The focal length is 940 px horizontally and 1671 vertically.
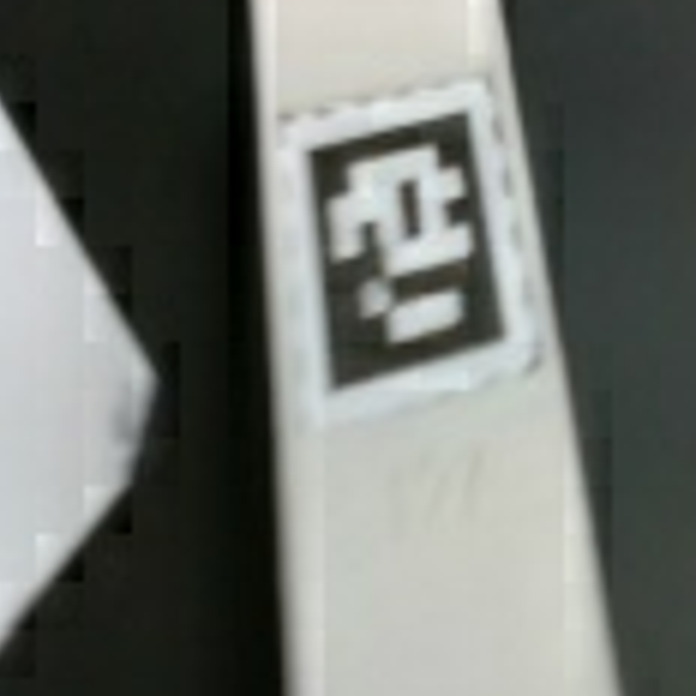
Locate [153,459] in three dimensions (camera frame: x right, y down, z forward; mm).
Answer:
(-27, 9, 136)

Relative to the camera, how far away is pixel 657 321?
13.9 centimetres

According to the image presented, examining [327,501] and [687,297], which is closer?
[327,501]

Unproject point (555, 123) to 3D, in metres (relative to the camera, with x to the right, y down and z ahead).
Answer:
(0.034, -0.021, 0.153)

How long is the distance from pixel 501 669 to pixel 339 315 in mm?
30

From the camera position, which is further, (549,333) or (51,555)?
(51,555)

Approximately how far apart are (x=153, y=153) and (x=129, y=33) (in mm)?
16

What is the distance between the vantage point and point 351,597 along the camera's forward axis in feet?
0.305

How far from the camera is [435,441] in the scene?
0.098 meters

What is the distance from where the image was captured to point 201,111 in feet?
0.519

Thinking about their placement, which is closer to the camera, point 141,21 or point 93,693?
point 93,693

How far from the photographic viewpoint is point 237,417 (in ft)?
0.451

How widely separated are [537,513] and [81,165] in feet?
0.291

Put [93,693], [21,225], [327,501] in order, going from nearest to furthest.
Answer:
[327,501] → [93,693] → [21,225]

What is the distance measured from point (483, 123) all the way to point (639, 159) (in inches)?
1.88

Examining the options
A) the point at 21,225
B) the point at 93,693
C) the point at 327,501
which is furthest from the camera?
the point at 21,225

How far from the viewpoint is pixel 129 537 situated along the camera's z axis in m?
0.132

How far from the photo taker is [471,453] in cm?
9.8

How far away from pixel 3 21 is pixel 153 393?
5.2 centimetres

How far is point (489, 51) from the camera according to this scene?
0.117 metres

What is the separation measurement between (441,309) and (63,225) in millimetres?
70

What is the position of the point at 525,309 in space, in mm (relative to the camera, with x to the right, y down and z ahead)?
(20, -2, 104)

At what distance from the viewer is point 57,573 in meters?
0.130
